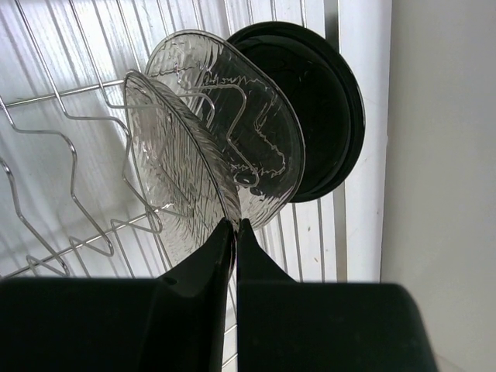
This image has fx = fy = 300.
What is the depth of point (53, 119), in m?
0.224
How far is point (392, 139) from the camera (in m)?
0.547
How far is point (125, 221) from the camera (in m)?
0.279
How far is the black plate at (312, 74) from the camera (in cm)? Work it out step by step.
Real size ~ 13.0 cm
Edges: (276, 22), (340, 183)
Size in pixels = sqrt((340 - 276)**2 + (183 - 22)**2) = 173 px
Distance from the camera = focal length * real size / size in pixels = 300 * 13.0 / 173 = 22.5 cm
